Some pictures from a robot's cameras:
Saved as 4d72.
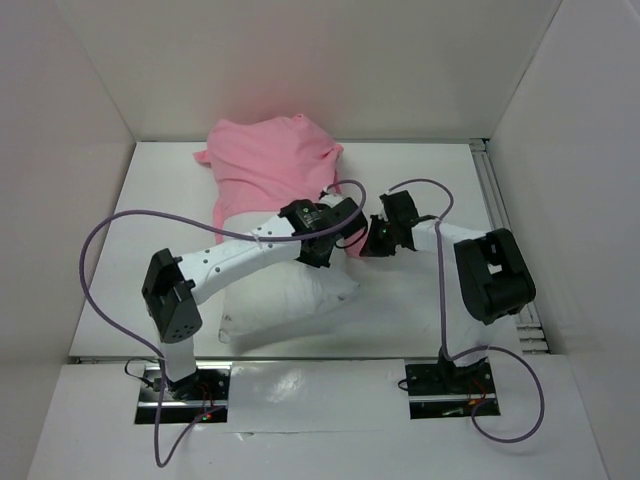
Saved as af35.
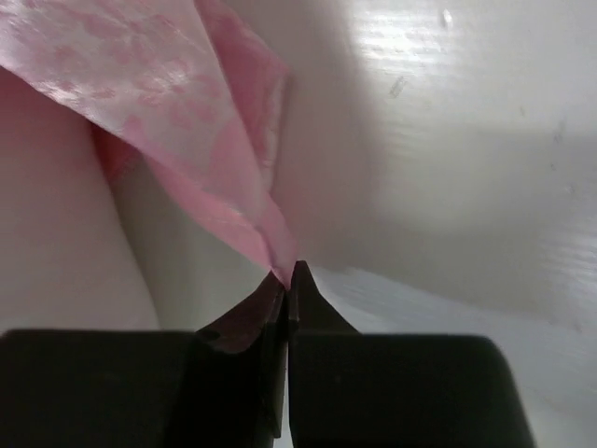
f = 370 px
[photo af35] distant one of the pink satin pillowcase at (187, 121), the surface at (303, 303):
the pink satin pillowcase at (187, 121)
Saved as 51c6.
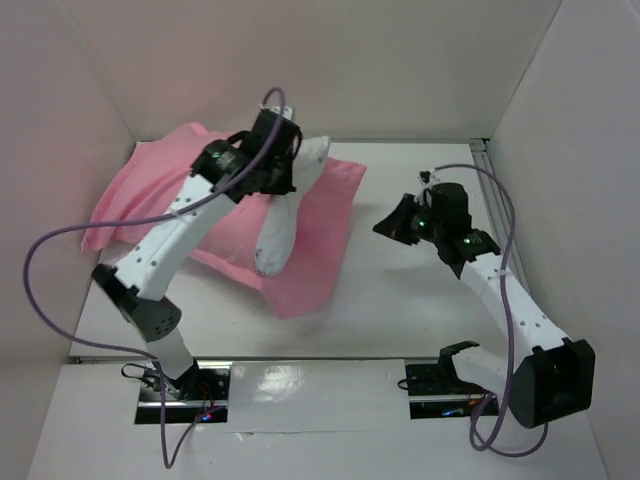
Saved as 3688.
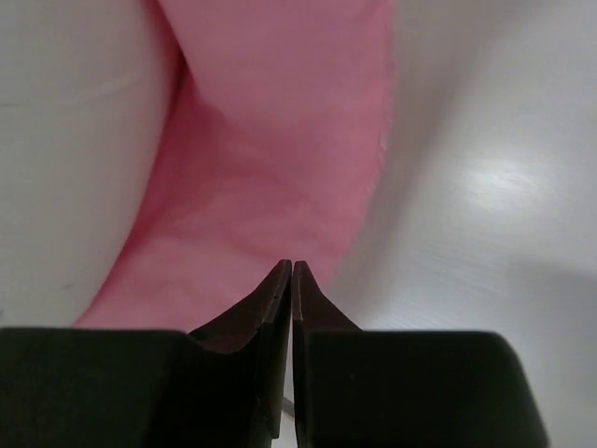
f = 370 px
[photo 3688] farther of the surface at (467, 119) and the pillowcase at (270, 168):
the pillowcase at (270, 168)
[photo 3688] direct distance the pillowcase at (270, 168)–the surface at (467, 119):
6.6 inches
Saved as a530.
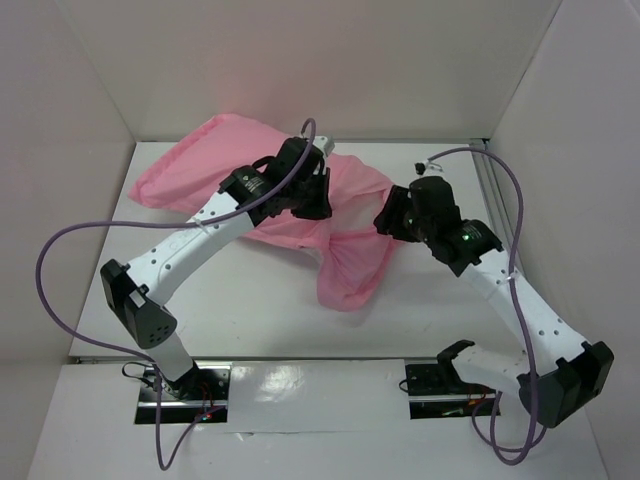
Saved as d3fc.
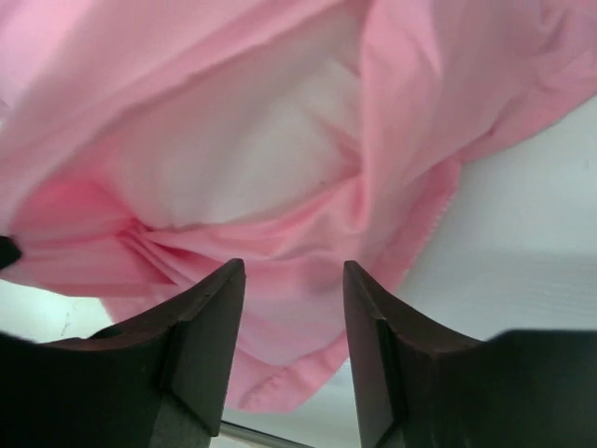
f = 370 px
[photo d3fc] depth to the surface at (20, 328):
23.0 inches
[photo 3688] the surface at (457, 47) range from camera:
11.1 inches
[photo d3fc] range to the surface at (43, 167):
6.8 inches
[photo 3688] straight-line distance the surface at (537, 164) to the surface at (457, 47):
4.4 inches
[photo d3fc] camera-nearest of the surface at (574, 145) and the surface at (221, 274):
the surface at (221, 274)
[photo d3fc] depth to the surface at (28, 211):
6.5 inches
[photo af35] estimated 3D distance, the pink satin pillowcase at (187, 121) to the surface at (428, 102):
3.1 inches
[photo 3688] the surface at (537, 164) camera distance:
9.8 inches
